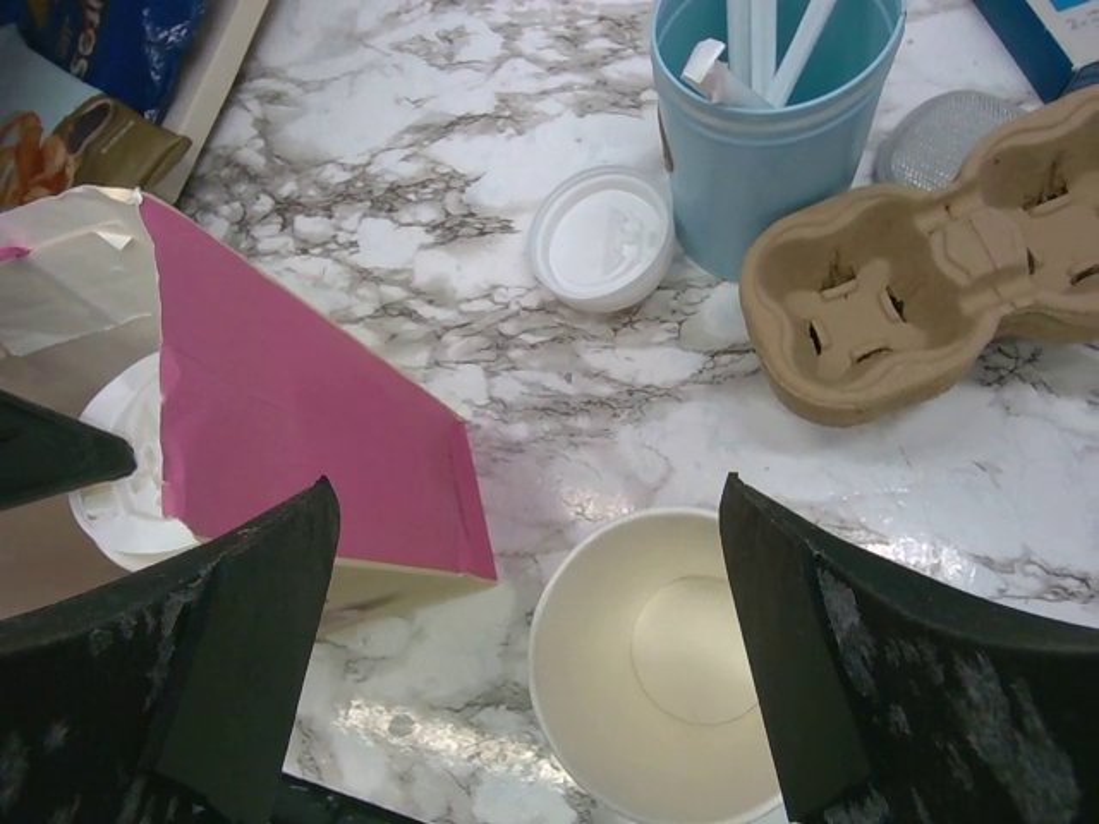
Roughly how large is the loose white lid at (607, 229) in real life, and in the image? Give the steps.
Physical span ≈ 9.8 cm
Endpoints: (570, 304), (637, 170)
Span in the image = √((637 - 570)² + (304 - 170)²) = 150 px
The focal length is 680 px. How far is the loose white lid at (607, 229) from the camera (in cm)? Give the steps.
Distance = focal length × physical span / span in the image = 680 × 9.8 / 150 = 44.4 cm
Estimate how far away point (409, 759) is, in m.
0.394
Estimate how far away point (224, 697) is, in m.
0.099
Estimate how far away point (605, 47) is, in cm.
50.2
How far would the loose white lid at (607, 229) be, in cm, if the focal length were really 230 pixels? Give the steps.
Distance = focal length × physical span / span in the image = 230 × 9.8 / 150 = 15.0 cm
